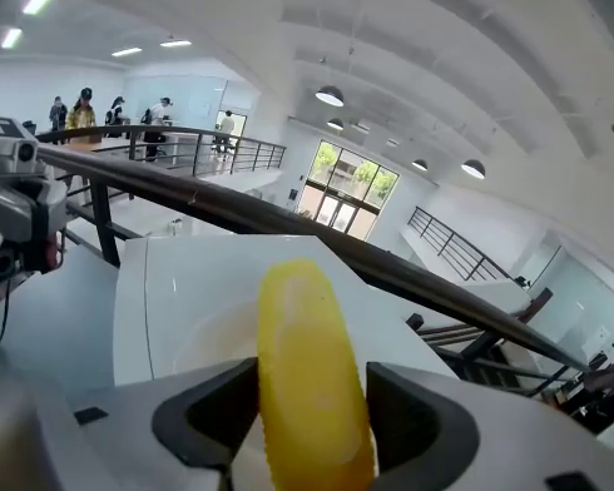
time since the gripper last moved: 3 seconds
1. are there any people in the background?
yes, a few
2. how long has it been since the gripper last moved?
3 seconds
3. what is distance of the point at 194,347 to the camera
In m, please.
approximately 0.115 m
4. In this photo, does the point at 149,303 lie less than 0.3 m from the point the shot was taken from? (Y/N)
Y
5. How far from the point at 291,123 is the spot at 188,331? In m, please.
approximately 7.608 m
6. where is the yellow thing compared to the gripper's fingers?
the yellow thing is between the two dark gripper fingers.
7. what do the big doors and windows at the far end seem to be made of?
glass, with dark frames
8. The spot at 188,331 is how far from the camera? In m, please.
approximately 0.124 m
